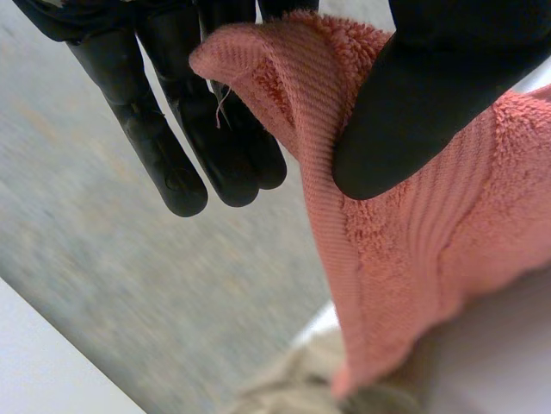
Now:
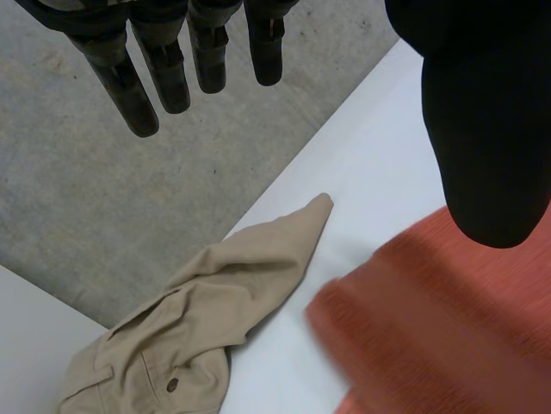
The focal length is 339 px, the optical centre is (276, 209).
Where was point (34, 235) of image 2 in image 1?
[113, 321]
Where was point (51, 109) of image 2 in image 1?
[148, 199]
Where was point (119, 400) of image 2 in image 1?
out of view
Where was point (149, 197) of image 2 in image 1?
[226, 288]
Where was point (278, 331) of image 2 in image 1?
out of view
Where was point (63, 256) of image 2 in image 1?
[136, 345]
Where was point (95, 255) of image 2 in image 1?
[166, 347]
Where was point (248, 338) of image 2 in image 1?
out of view
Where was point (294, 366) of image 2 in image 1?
out of view
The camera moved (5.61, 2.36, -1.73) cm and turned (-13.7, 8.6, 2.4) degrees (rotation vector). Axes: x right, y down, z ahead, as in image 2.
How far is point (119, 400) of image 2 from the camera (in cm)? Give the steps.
In image 1: out of view, so can't triangulate
Depth ≈ 35.9 cm
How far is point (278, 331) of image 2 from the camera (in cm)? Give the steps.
In image 1: out of view, so can't triangulate
Depth ≈ 31.2 cm
